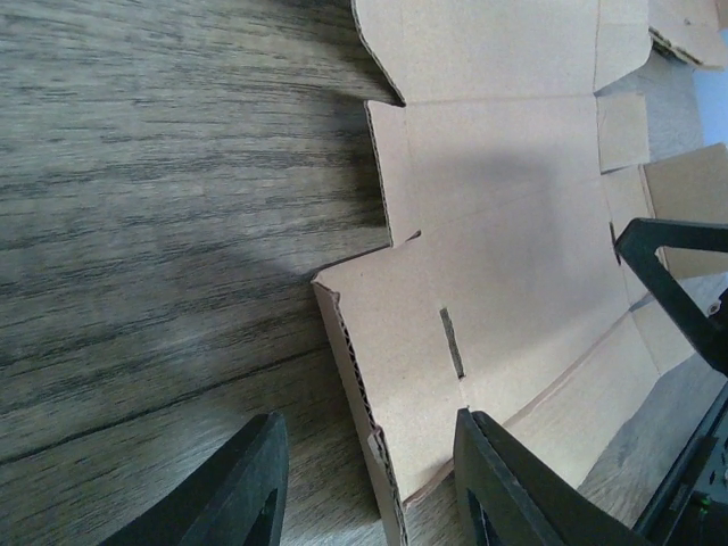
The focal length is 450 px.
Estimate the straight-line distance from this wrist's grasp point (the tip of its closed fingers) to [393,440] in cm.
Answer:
6.6

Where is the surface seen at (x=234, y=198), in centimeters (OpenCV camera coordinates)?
(-3.8, -2.3, 12.8)

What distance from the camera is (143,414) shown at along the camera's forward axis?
108mm

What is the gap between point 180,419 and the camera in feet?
0.371

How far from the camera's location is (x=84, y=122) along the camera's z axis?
0.106 m

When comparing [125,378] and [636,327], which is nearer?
[125,378]

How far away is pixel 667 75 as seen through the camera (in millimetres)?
403

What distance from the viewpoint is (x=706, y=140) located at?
19.33 inches

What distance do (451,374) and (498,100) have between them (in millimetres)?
129

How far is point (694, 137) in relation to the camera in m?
0.442

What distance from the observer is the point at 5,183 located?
0.311ft

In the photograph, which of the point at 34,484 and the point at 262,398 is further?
the point at 262,398

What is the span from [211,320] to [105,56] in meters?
0.071

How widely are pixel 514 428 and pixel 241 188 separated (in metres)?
0.158

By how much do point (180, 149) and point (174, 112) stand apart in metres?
0.010

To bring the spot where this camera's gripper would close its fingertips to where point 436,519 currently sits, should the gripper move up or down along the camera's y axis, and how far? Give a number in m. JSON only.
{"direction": "down", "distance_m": 0.057}

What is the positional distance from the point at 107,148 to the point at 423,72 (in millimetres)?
117

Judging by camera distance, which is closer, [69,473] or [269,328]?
[69,473]

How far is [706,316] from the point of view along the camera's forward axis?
0.654 ft

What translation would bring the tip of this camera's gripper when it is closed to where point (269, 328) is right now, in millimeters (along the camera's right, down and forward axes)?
(-30, -20, 36)

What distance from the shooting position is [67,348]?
0.326ft

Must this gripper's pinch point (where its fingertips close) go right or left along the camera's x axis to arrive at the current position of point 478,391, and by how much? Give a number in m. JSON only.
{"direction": "right", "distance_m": 0.046}

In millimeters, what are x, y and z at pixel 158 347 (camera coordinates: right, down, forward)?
(-53, 18, 111)

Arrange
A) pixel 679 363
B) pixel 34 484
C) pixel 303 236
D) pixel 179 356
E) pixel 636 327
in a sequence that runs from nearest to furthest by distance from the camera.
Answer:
pixel 34 484 → pixel 179 356 → pixel 303 236 → pixel 636 327 → pixel 679 363

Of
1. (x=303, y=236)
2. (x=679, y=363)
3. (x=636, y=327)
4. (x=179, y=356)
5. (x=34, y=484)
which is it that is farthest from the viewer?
(x=679, y=363)

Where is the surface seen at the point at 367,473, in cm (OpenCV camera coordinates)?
(0.0, 6.6, 14.9)

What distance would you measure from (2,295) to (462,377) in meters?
0.152
